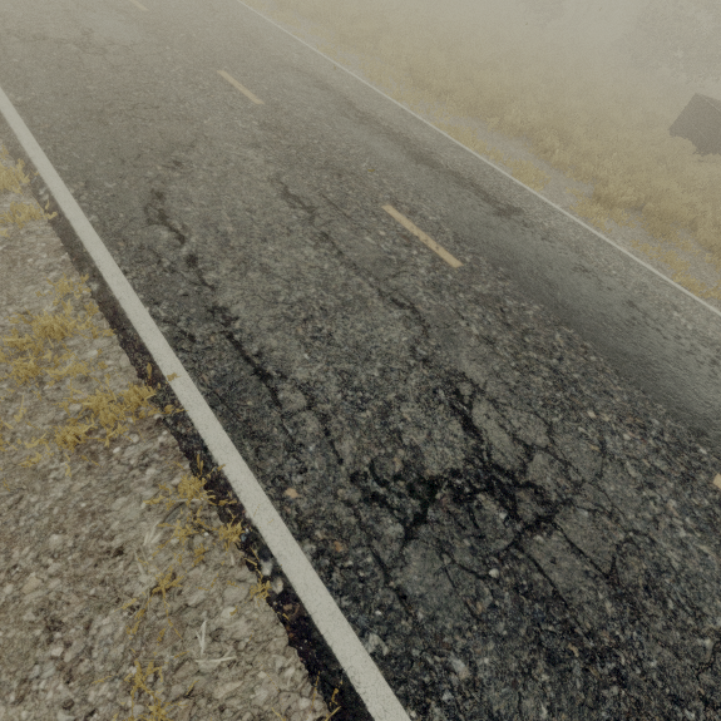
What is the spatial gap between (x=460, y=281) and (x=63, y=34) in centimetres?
873

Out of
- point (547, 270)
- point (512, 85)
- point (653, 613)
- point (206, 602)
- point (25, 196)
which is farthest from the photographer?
point (512, 85)

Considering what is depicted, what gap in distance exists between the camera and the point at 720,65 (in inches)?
713

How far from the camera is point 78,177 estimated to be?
16.1ft

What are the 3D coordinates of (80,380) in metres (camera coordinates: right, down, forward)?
(-2.36, 0.17, 3.42)

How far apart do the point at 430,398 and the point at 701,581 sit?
255cm

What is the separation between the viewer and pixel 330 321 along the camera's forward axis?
417 cm

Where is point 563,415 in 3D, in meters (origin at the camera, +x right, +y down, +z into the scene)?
(2.02, 0.55, 3.98)

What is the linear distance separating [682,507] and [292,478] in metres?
3.47

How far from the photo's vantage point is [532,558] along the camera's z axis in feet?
10.0

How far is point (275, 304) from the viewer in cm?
418

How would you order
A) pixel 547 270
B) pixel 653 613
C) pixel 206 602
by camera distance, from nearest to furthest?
1. pixel 206 602
2. pixel 653 613
3. pixel 547 270

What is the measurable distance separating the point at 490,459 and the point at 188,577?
249 cm

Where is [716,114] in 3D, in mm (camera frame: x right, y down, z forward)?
(10588, -7306, 11711)

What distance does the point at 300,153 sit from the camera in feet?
20.7

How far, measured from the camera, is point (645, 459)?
3841 mm

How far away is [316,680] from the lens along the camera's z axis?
2.47m

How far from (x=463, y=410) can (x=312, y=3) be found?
1647cm

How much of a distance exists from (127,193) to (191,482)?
149 inches

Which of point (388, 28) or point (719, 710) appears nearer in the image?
point (719, 710)

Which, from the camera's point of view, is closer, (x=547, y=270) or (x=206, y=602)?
(x=206, y=602)

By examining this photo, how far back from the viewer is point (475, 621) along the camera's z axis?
273 cm

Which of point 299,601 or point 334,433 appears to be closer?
point 299,601
